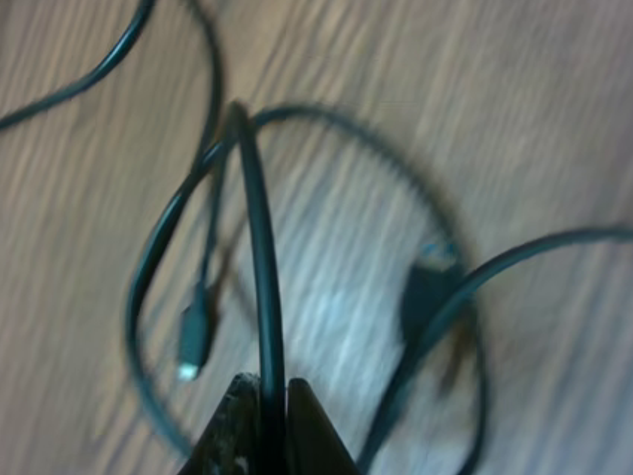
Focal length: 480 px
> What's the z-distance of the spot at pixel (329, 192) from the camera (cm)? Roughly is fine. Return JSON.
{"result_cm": 19}
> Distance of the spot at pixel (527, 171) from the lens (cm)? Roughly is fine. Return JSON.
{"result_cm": 17}
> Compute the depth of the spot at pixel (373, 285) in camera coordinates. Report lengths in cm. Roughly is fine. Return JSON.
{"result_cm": 18}
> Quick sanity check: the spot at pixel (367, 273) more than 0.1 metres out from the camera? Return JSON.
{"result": true}
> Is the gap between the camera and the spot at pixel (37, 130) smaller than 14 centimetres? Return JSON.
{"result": false}
